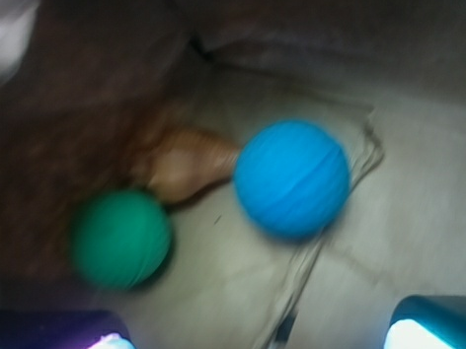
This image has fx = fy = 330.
Edge to edge, the green ball located at (121,238) spans 0.040 m.
Comparing how far the green ball located at (121,238) and the blue ball located at (291,179) are from the camera, the farther is the green ball.
Taking depth into account, the green ball located at (121,238) and the blue ball located at (291,179) are 0.069 m apart.
